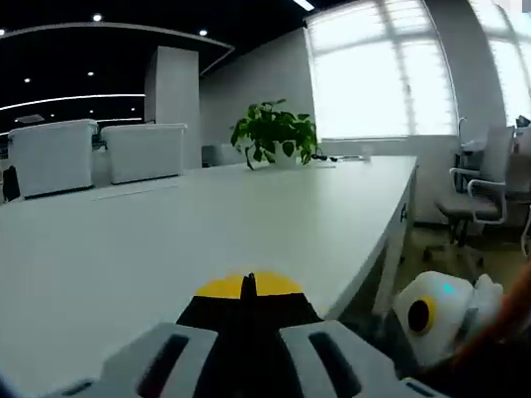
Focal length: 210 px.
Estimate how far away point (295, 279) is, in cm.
13.3
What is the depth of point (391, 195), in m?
0.313
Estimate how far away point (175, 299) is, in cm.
11.5
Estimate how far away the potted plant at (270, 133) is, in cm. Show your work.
Real size ≈ 39.6 cm
Edge pixels: (232, 137), (315, 129)
Size in the image = √((315 - 232)² + (137 - 129)²) = 83 px
Distance from the camera = focal length · real size / size in the image = 210 · 39.6 / 83 = 100.2 cm
